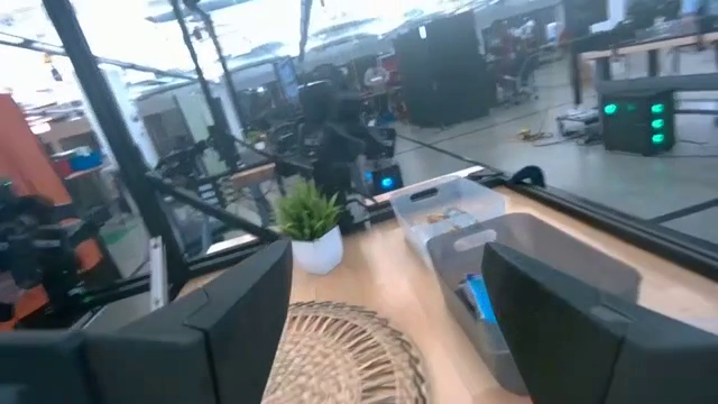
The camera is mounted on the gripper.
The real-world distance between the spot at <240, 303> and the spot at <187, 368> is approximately 0.018 meters.
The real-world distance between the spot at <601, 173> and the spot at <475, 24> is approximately 2.855 meters.
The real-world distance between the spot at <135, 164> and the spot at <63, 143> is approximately 4.141 meters.
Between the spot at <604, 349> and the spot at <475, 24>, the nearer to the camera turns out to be the spot at <604, 349>.
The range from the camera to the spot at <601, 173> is 2.969 meters.
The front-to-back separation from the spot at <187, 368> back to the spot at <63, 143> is 3.746 meters.
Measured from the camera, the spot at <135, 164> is 0.691 meters away.
